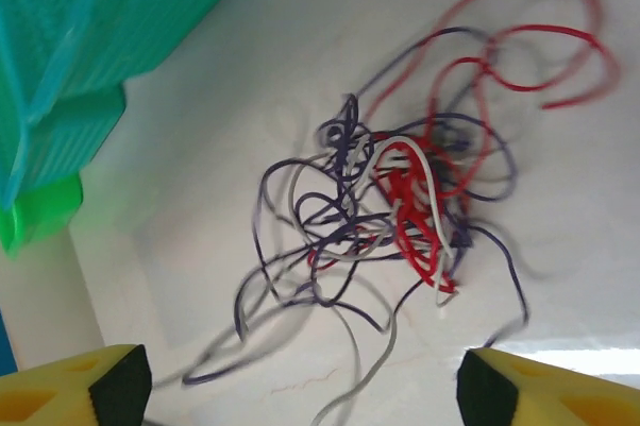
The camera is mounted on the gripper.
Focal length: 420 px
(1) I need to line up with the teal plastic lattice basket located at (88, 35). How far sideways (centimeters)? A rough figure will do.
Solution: 10 cm to the left
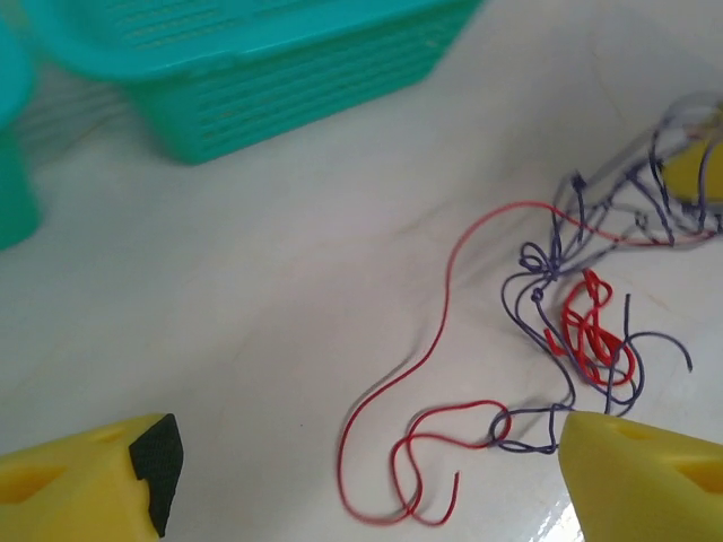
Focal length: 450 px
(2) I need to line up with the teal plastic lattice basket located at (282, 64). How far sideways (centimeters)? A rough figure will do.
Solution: 4 cm to the left
